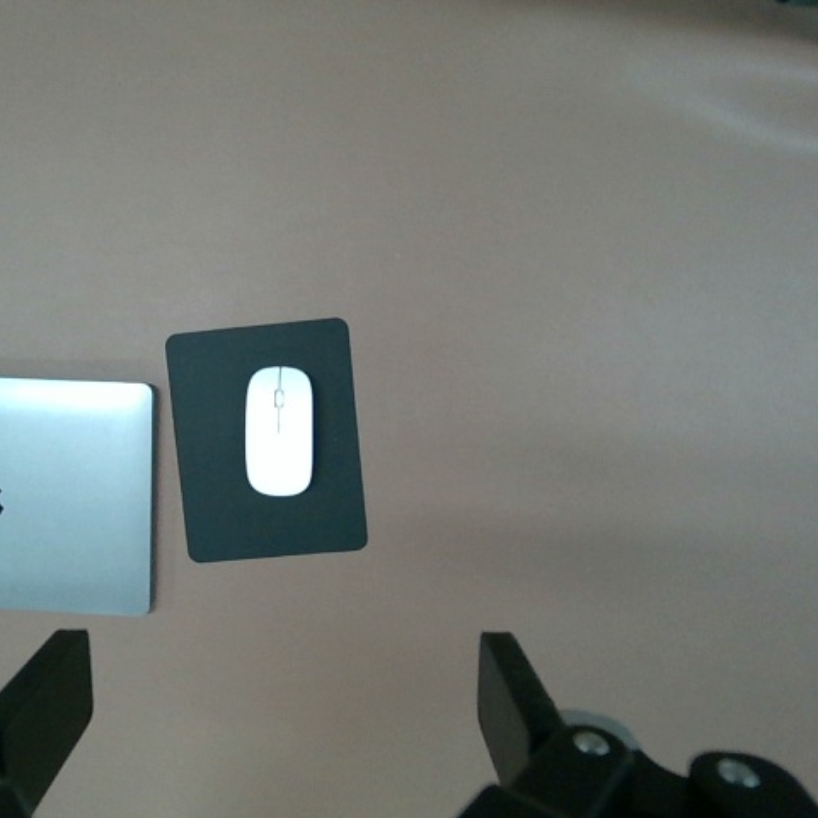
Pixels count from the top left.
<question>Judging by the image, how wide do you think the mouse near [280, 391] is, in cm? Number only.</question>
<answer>5.7</answer>
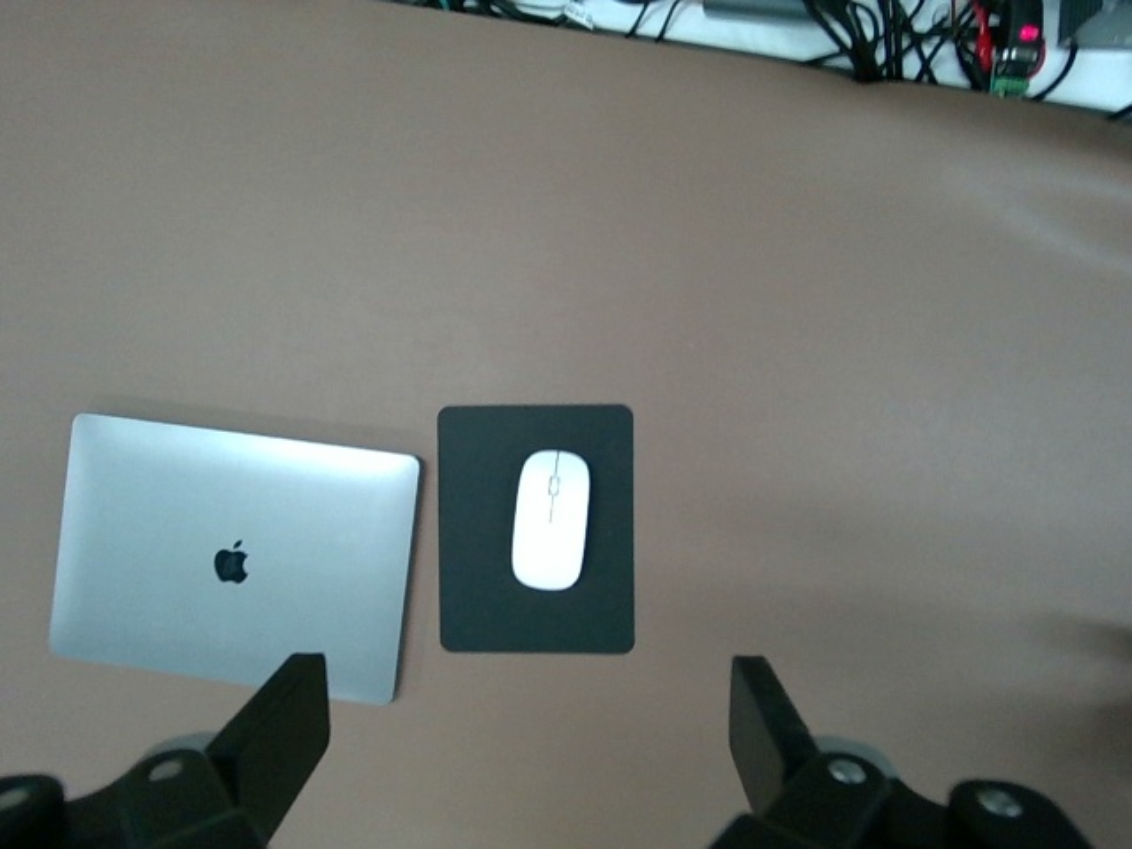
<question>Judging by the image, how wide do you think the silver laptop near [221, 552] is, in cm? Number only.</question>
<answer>20.8</answer>
